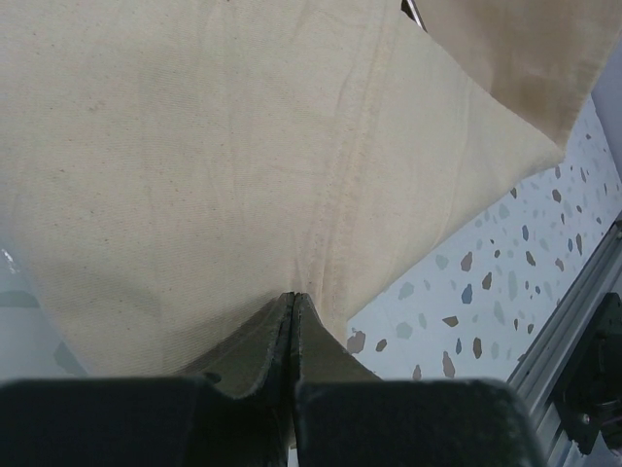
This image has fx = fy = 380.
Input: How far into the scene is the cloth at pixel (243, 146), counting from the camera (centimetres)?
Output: 16.7
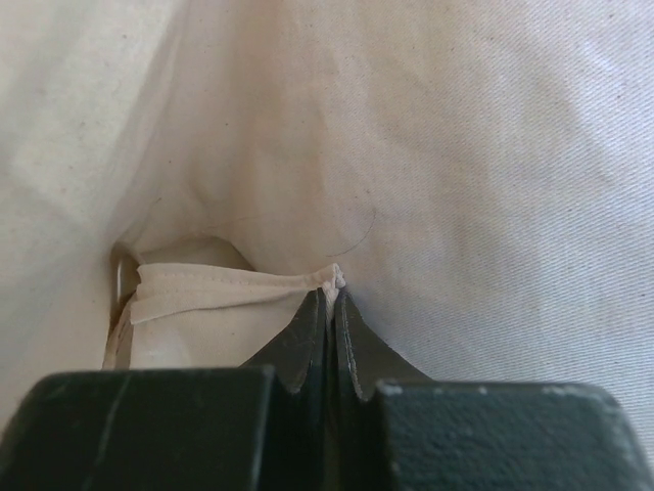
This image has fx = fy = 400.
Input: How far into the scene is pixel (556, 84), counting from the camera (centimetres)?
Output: 8.3
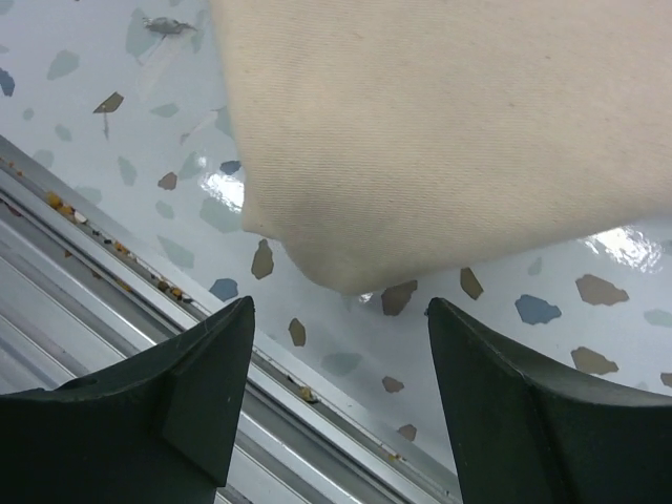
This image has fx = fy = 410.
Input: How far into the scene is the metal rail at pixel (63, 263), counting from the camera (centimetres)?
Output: 22.4
